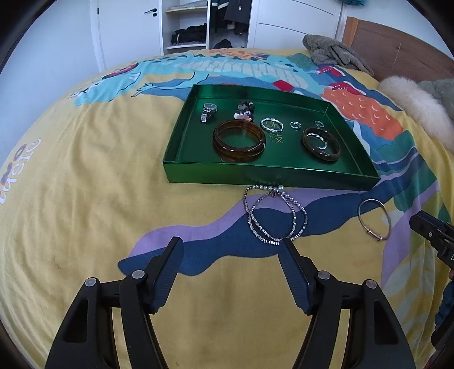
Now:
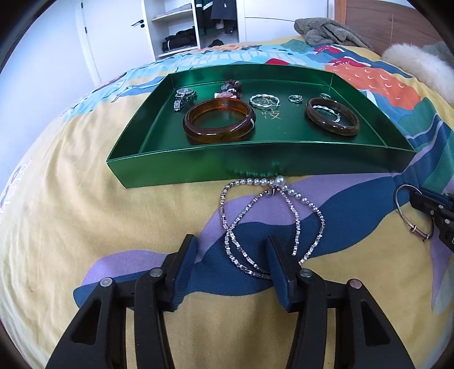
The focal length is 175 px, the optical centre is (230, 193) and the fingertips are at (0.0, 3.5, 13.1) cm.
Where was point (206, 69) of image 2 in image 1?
[225, 85]
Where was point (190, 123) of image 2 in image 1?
[219, 138]
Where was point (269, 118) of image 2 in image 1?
[274, 141]
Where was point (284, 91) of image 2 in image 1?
[287, 116]
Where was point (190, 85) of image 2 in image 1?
[210, 97]
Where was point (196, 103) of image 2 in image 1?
[219, 120]
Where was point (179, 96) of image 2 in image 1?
[206, 111]
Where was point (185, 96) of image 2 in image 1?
[210, 111]
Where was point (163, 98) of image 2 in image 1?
[190, 107]
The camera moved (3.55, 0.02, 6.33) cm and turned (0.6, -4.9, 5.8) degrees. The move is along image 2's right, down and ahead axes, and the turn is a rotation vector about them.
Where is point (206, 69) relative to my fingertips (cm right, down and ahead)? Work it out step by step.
Same point in image 1: (225, 85)
Lens distortion: too large to triangulate
Estimated depth ≈ 23.4 cm
Right of the camera ≈ -4.1 cm
Down from the camera ≈ -20.5 cm
From the fingertips = (right, down, depth) - fingertips = (-4.1, -20.5, 23.4) - (0.0, 3.5, 13.1) = (-4.1, -24.0, 10.3) cm
Would the fingertips close on that exact spot? no
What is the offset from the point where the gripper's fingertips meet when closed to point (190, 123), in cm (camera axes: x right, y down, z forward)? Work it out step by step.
Same point in image 1: (219, 138)
Lens distortion: small
Without the rotation = (219, 138) rotated by (-0.6, 4.9, -5.8) degrees = (229, 141)
Shift in x = 229 - 190 = 39 px
Pixels from centre = 229 - 230 = -1 px
Depth = (focal length · move right - pixels from centre · move ahead) / shift = (175 · 3.55 - (-1) · 6.33) / 39 = (621.25 - (-6.33)) / 39 = 627.58 / 39 = 16.1 cm
Right of the camera ≈ -4.0 cm
Down from the camera ≈ -7.0 cm
From the fingertips = (right, down, depth) - fingertips = (-4.0, -7.0, 16.1) - (0.0, 3.5, 13.1) = (-4.0, -10.5, 3.0) cm
Would the fingertips close on that exact spot? no
